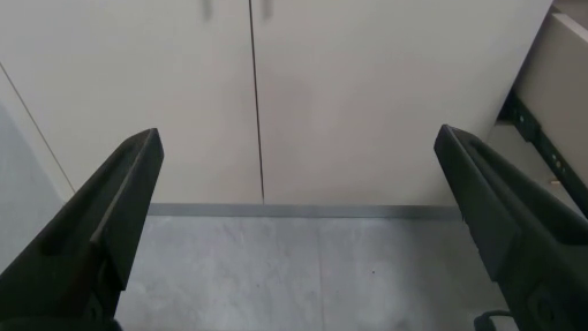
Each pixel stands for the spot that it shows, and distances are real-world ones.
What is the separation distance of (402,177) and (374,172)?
60 mm

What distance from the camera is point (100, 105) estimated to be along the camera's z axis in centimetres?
62.0

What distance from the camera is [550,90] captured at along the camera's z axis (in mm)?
555

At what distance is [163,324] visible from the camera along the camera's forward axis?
2.406 ft

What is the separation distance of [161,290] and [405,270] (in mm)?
525

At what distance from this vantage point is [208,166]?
73.9 cm

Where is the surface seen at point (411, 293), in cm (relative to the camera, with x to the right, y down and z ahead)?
(24.4, 26.8, 80.4)

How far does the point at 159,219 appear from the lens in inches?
35.67

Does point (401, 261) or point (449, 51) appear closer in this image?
point (449, 51)

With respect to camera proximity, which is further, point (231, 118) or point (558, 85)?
point (231, 118)

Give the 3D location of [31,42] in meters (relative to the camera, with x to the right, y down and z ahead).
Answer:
(-0.395, -0.186, 0.535)

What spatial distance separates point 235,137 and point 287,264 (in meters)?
0.324

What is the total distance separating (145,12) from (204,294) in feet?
1.825

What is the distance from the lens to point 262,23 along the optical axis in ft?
1.746

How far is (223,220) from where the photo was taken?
909 mm

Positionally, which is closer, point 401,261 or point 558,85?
point 558,85

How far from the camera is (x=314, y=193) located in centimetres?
80.2
